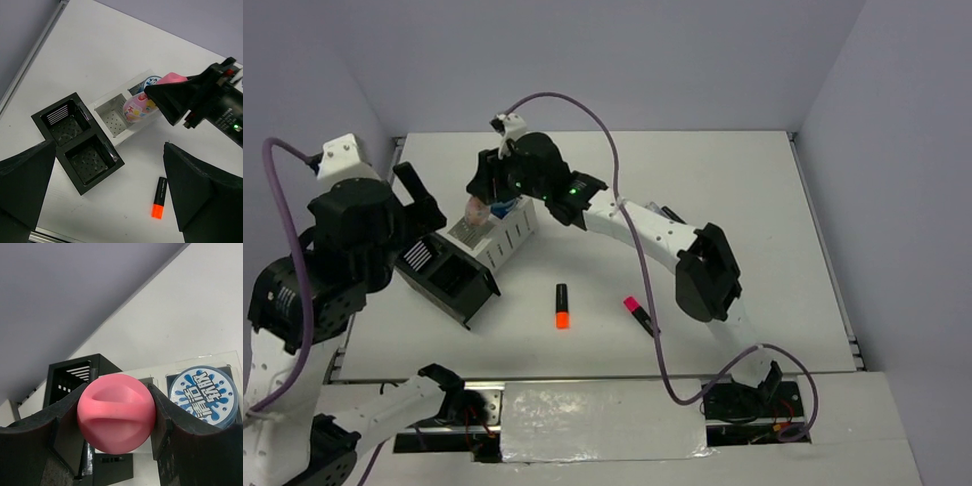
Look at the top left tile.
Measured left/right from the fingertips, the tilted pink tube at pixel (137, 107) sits 4.4 centimeters right.
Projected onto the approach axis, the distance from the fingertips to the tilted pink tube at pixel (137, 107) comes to 17.3 centimeters.
